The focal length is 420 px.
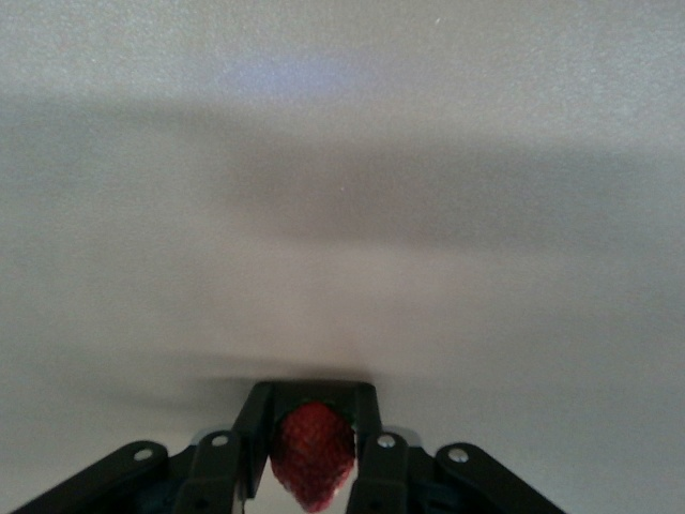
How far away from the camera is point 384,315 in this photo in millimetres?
138

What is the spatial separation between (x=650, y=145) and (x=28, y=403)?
0.223 m

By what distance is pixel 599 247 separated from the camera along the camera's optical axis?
13.1cm

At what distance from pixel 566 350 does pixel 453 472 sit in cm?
6.8

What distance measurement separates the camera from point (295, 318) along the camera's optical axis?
138 millimetres

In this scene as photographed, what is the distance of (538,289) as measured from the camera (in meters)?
0.135

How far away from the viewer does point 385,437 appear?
0.387 ft

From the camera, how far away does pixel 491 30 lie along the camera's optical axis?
0.109 metres

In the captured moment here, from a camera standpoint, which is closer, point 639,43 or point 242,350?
point 639,43

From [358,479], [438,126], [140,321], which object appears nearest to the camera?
[358,479]

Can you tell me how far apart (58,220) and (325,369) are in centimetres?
9.8

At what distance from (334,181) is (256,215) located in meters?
0.026

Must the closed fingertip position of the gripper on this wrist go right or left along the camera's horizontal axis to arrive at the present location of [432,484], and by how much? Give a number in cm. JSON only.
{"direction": "right", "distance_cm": 3.3}

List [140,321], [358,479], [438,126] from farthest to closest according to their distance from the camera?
1. [140,321]
2. [438,126]
3. [358,479]

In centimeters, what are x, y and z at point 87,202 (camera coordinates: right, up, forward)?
(-7.8, 1.7, 12.4)

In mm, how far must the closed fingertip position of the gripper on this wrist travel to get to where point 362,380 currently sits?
29

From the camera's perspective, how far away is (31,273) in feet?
0.433

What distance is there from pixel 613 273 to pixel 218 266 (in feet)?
0.419

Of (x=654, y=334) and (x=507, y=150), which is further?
(x=654, y=334)

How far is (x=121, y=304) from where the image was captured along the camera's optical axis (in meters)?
0.136

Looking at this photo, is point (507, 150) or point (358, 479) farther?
point (507, 150)

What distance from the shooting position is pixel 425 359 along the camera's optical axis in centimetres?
14.4

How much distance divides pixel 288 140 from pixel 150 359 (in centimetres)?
8.9

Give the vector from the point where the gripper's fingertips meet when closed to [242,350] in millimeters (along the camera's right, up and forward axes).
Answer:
(-25, 28, -21)

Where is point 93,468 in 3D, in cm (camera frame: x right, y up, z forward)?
(-6.4, -5.3, 10.4)

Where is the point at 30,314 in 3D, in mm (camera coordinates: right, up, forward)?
(-105, -19, 137)

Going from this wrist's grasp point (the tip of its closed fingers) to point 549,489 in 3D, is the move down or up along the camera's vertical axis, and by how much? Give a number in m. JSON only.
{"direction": "down", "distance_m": 0.033}
